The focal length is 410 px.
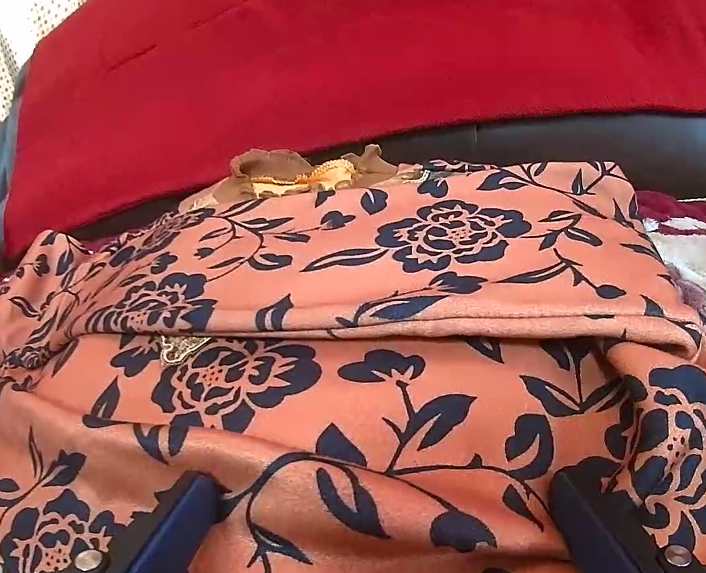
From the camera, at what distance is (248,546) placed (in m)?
0.092

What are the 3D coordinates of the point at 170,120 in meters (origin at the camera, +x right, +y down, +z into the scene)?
(-0.233, -0.220, 0.452)

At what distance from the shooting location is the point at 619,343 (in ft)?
0.360

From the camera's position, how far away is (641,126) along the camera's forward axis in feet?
0.915

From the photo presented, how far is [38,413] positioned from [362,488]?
0.449 ft

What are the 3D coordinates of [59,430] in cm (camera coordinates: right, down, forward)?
(-11.2, 4.8, 11.5)

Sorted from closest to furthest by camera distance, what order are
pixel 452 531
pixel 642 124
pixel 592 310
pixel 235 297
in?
1. pixel 452 531
2. pixel 592 310
3. pixel 235 297
4. pixel 642 124

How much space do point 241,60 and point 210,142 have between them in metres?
0.107

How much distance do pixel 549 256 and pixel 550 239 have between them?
0.048 ft

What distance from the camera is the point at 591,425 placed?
0.104 meters

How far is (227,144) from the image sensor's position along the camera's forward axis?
0.423 meters

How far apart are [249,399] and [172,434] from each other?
36 millimetres

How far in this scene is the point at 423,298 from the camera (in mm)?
140

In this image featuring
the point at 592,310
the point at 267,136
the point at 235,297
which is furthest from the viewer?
the point at 267,136

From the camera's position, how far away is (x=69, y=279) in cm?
31.7

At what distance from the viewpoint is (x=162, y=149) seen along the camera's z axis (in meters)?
0.457

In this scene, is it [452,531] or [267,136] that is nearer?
[452,531]

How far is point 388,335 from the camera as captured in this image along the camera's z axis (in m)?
0.148

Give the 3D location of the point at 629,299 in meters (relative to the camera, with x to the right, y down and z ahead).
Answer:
(0.095, 0.001, 0.116)

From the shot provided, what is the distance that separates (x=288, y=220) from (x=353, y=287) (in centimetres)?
8.6

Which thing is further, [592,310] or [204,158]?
[204,158]

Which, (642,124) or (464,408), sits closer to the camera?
(464,408)

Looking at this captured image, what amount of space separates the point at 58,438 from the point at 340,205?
0.180m
